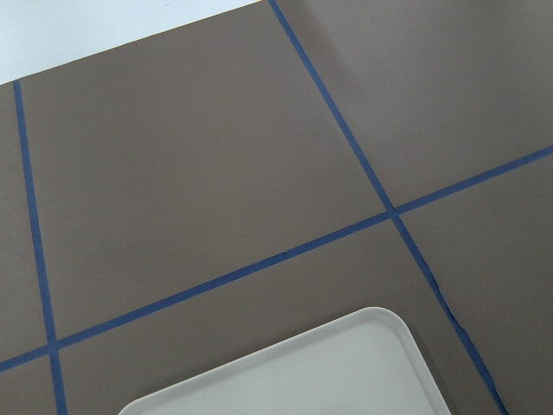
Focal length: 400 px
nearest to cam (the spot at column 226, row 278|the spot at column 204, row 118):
the spot at column 226, row 278
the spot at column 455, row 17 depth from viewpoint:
58.7 cm
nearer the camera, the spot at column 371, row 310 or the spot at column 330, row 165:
the spot at column 371, row 310
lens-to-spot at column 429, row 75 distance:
54.6 cm
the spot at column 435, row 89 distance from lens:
53.6 cm
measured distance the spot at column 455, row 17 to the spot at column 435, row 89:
14.1 cm
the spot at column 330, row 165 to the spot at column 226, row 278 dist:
18.6 cm
